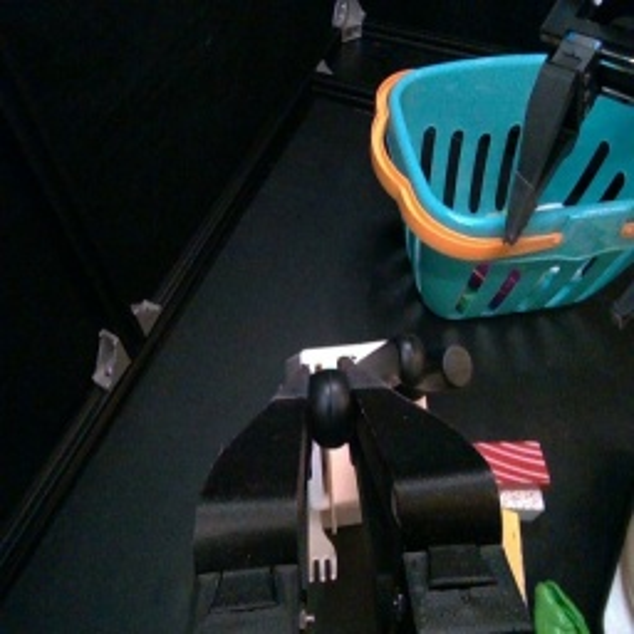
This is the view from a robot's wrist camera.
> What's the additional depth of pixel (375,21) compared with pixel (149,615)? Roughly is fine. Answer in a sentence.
Depth difference is 35 cm.
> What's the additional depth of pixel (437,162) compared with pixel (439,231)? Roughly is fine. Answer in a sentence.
Depth difference is 14 cm.
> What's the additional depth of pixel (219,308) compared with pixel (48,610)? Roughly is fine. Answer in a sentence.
Depth difference is 12 cm.
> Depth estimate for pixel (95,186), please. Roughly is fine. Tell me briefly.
About 29 cm.
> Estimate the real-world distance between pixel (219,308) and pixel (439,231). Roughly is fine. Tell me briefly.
Estimated: 23 cm.
